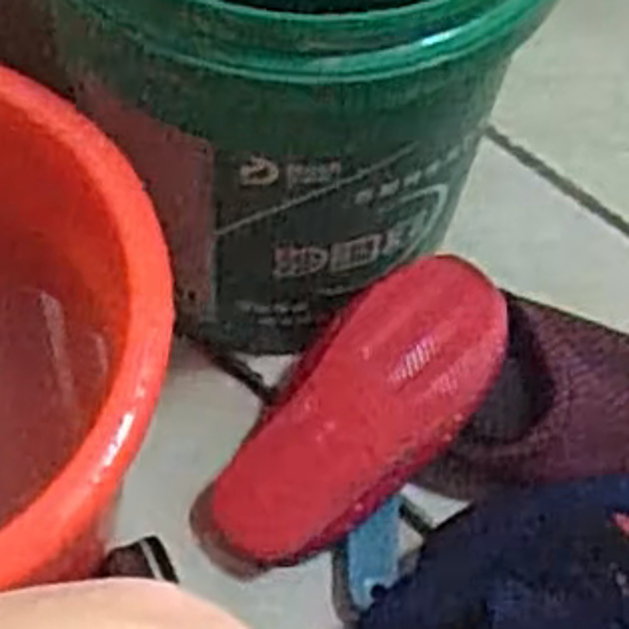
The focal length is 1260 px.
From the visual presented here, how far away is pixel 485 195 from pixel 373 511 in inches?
11.86

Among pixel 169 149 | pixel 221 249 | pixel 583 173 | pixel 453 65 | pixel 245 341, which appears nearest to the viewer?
pixel 453 65

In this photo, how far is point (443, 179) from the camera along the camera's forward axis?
0.79m

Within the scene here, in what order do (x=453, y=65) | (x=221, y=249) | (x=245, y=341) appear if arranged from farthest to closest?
(x=245, y=341), (x=221, y=249), (x=453, y=65)

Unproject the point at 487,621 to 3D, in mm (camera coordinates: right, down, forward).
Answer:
(103, 183, 764)

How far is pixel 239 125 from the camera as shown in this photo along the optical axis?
674 millimetres

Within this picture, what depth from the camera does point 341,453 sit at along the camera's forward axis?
858mm

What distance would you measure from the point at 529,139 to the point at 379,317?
0.923 ft

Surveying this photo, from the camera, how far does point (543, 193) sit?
1.03 meters

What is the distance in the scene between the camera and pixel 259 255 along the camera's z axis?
804mm

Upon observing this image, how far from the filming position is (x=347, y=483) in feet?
2.82

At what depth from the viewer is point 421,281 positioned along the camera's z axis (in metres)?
0.84

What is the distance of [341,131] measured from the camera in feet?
2.20

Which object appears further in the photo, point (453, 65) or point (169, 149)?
point (169, 149)

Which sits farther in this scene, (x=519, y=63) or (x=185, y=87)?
(x=519, y=63)

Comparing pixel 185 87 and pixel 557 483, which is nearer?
pixel 185 87

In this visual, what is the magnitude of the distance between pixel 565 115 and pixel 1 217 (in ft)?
1.75

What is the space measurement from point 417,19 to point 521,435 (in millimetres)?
333

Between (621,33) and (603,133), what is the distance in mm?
120

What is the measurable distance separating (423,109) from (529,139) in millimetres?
401

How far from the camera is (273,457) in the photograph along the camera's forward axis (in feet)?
2.85

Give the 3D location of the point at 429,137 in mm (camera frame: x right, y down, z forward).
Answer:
(65, -100, 708)

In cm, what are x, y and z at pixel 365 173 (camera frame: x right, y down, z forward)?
(2.9, -8.0, 71.3)
